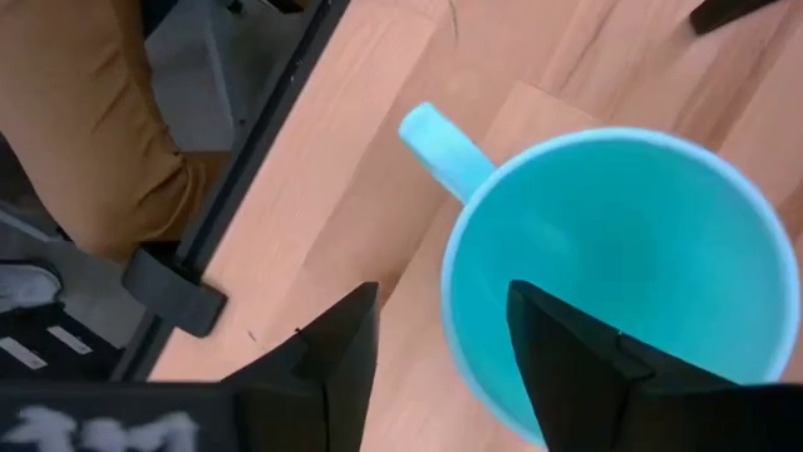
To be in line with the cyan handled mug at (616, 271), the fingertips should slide 0.070 meters right.
